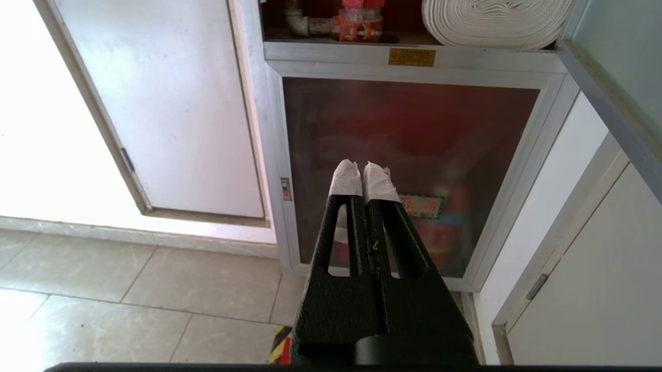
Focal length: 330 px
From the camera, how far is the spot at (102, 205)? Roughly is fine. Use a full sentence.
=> Measured from the camera, the spot at (102, 205) is 143 cm away.
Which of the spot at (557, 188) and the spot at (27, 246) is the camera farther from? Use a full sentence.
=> Between the spot at (557, 188) and the spot at (27, 246), the greater distance from the camera belongs to the spot at (27, 246).
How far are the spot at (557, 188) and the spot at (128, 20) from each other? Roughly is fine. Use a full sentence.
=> distance from the spot at (557, 188) to the spot at (128, 20) is roughly 121 cm
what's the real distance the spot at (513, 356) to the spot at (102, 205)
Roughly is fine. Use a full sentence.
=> Going straight from the spot at (513, 356) to the spot at (102, 205) covers 165 cm.
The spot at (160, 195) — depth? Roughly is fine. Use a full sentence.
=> Seen from the camera, the spot at (160, 195) lies at a depth of 140 cm.
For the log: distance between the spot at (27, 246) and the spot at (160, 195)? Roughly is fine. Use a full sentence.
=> As the crow flies, the spot at (27, 246) to the spot at (160, 195) is 74 cm.
